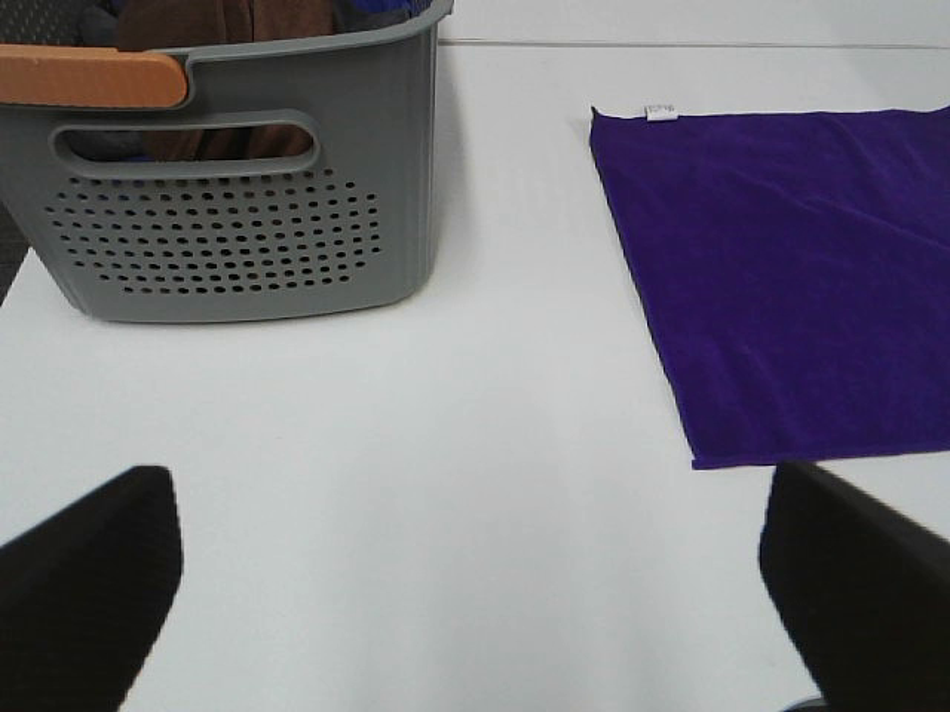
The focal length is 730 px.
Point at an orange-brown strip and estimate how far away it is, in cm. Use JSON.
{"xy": [89, 74], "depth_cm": 30.6}
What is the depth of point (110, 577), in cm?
9.9
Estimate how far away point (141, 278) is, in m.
0.416
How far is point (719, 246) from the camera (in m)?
0.513
